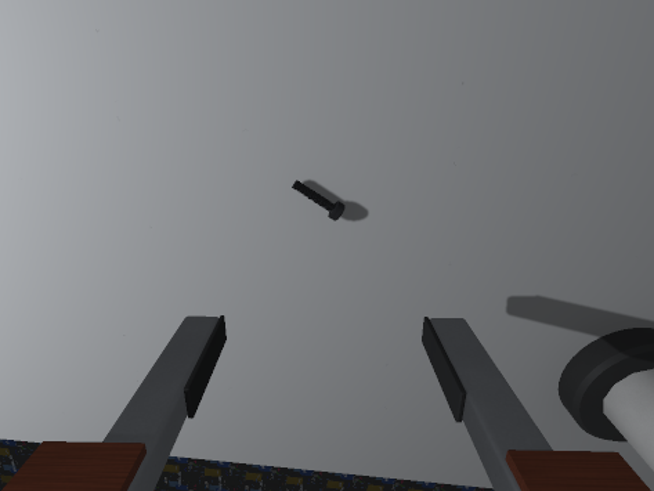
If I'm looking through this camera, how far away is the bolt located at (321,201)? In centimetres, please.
21.7 centimetres
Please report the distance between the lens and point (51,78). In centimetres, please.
19.4 centimetres
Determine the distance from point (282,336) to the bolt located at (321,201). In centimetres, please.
10.6 centimetres
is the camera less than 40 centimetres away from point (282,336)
yes
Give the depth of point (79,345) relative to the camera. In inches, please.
10.4 inches
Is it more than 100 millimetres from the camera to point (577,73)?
yes
